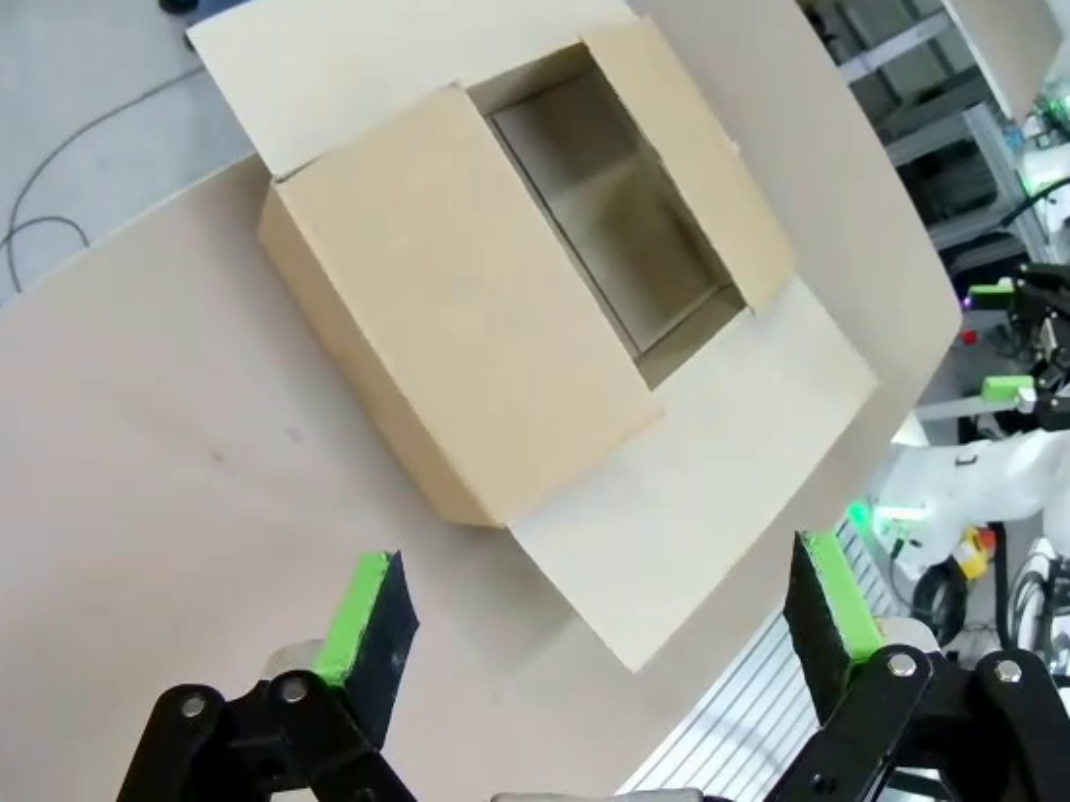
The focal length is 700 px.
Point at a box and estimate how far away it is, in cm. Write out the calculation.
Location: (526, 248)
Edges: (433, 93), (641, 426)
Size in pixels = √((641 − 433)² + (426 − 93)²) = 393 px
Actual size ≈ 23.4 cm
Distance from the camera = focal length × actual size / size in pixels = 700 × 23.4 / 393 = 41.7 cm
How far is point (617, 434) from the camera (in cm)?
41.5
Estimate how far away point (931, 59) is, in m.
2.957
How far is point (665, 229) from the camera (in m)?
0.647
